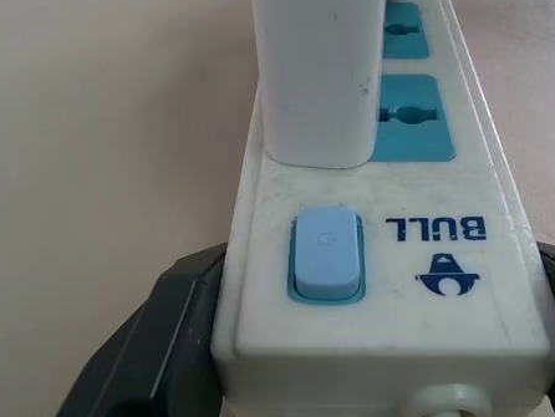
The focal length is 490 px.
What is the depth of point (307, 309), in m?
0.080
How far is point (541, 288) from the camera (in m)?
0.084
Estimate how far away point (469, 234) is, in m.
0.091
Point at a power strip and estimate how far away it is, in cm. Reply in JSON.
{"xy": [477, 235], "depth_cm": 9.1}
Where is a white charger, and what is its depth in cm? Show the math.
Pixel: (314, 41)
Opposite edges: (256, 46), (382, 46)
Size in pixels = 382 - 256 = 126 px
Actual size ≈ 2.3 cm
Distance = focal length × actual size / size in pixels = 490 × 2.3 / 126 = 8.9 cm
